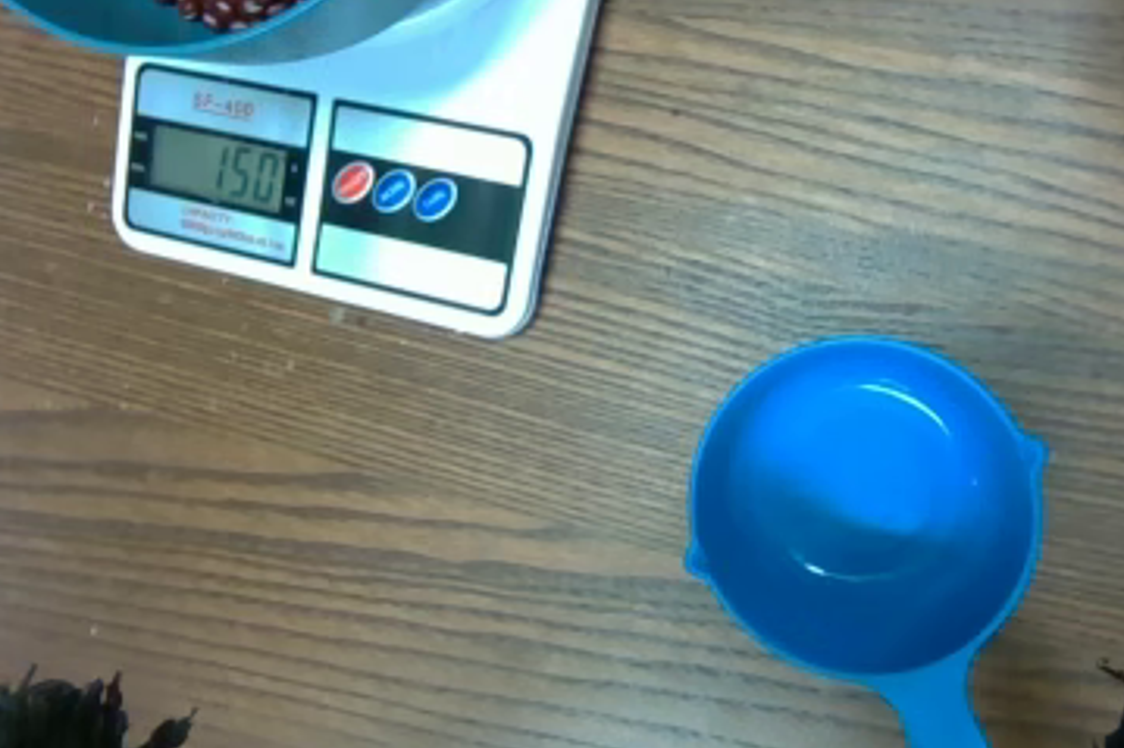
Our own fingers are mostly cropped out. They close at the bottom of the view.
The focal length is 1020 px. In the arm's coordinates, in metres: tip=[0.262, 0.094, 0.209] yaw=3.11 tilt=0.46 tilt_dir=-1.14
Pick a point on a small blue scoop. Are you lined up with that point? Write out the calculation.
Small blue scoop: at (868, 467)
Where the gripper would land: (770, 479)
Gap right in the image ≈ 0.027 m
Gap up in the image ≈ 0.003 m
Image right, in the arm's axes = (cos(yaw), sin(yaw)) = (cos(3.11), sin(3.11)) = (-1.000, 0.032)
Image up, in the arm's axes = (-sin(yaw), cos(yaw)) = (-0.032, -1.000)
Move = gap right * image right + gap up * image up = 0.027 * (-1.000, 0.032) + 0.003 * (-0.032, -1.000) = (-0.027, -0.002) m
Target = tip + move = (0.262, 0.094) + (-0.027, -0.002) = (0.235, 0.092) m
Length of the move = sqrt((-0.027)^2 + (-0.002)^2) = 0.027 m
Lined up (within 0.02 m)? 0.027 >= 0.02, so no
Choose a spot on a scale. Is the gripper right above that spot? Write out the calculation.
Scale: at (339, 173)
Where the gripper would land: (770, 479)
Gap right in the image ≈ -0.138 m
Gap up in the image ≈ 0.091 m
Image right, in the arm's axes = (cos(yaw), sin(yaw)) = (cos(3.11), sin(3.11)) = (-1.000, 0.032)
Image up, in the arm's axes = (-sin(yaw), cos(yaw)) = (-0.032, -1.000)
Move = gap right * image right + gap up * image up = -0.138 * (-1.000, 0.032) + 0.091 * (-0.032, -1.000) = (0.135, -0.095) m
Target = tip + move = (0.262, 0.094) + (0.135, -0.095) = (0.397, -0.001) m
Length of the move = sqrt(0.135^2 + (-0.095)^2) = 0.165 m
Lined up (within 0.02 m)? 0.165 >= 0.02, so no
